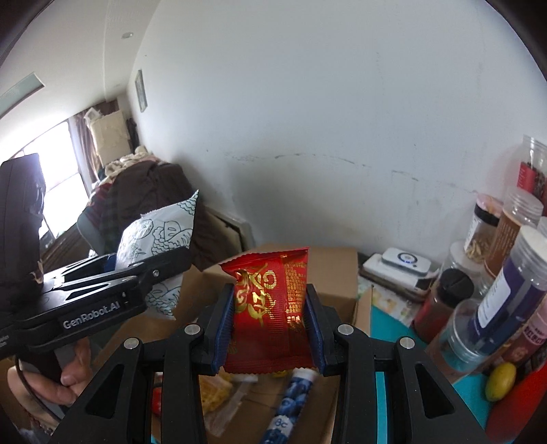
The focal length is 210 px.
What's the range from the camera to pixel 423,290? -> The camera is 27.3 cm from pixel 423,290.
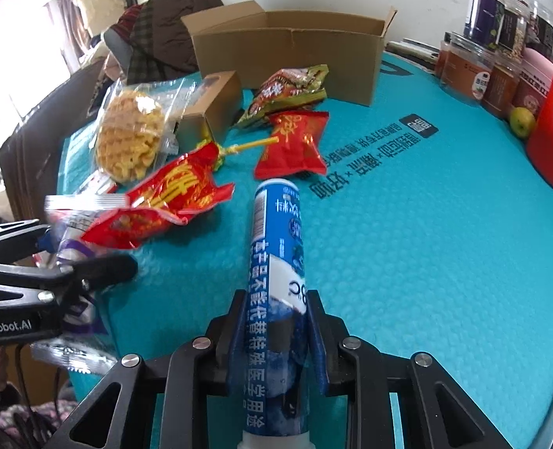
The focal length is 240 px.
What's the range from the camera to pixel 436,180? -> The camera is 16.8 cm from pixel 436,180.
